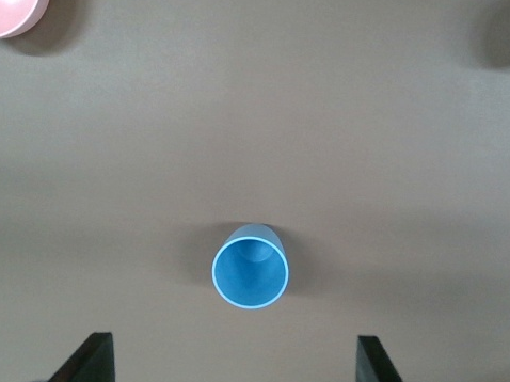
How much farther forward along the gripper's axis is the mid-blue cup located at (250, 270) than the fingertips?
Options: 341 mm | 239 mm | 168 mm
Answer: 341 mm
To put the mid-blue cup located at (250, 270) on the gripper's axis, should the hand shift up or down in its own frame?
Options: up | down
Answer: down
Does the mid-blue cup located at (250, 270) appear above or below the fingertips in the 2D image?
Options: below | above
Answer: above
